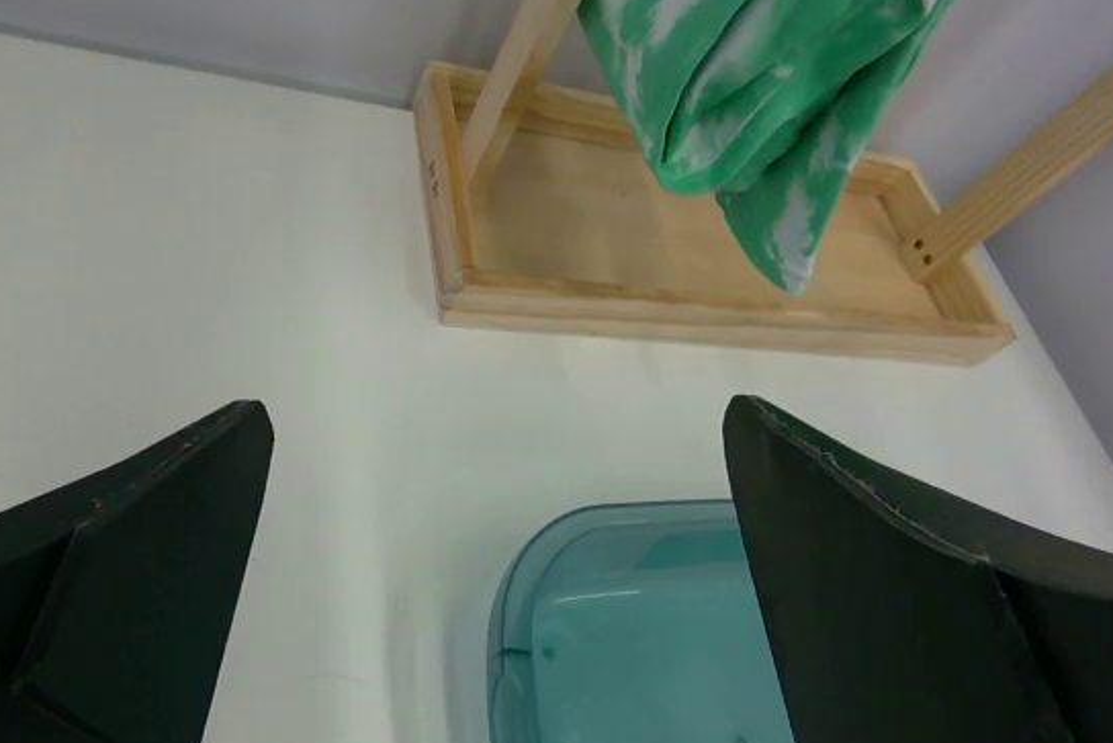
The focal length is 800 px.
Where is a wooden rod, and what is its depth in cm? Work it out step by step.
Position in the image: (1095, 121)
Opposite edges: (1013, 152), (1045, 192)
Size in the image = √((1045 − 1013)² + (192 − 152)²) = 51 px
Actual size ≈ 4.7 cm
Depth = focal length × actual size ÷ size in the image = 800 × 4.7 ÷ 51 = 73.7 cm
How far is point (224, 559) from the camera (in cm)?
12.6
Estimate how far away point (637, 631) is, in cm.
50.5
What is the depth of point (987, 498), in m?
0.696
